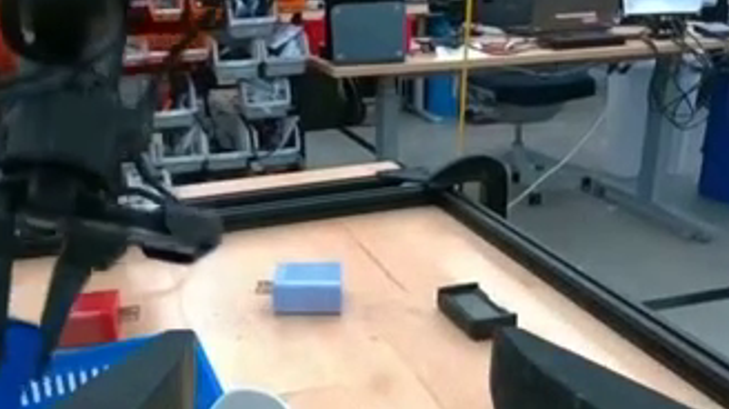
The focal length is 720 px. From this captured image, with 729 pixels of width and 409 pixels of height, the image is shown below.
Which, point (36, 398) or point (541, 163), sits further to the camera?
point (541, 163)

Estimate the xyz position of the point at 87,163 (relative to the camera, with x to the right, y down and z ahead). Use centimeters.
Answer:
(-12.8, -1.9, 31.9)

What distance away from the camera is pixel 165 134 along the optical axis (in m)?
2.168

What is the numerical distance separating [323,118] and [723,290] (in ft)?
6.752

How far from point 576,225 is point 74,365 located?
2844mm

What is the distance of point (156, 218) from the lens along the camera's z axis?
1.211 ft

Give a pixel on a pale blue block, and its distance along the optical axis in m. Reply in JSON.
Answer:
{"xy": [310, 285], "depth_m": 0.549}

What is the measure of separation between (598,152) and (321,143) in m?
1.360

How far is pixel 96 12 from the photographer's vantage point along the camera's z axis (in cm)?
31.1

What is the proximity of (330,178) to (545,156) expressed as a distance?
284.5cm

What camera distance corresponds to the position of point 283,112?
2.300 meters

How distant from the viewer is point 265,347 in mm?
507

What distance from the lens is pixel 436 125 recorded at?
13.101ft

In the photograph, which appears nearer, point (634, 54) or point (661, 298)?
point (661, 298)

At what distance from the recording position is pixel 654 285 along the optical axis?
251.2 cm

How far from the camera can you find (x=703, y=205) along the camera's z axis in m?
3.259

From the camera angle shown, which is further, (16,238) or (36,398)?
(36,398)

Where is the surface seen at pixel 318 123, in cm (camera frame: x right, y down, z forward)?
(-25.4, -42.4, 381.0)
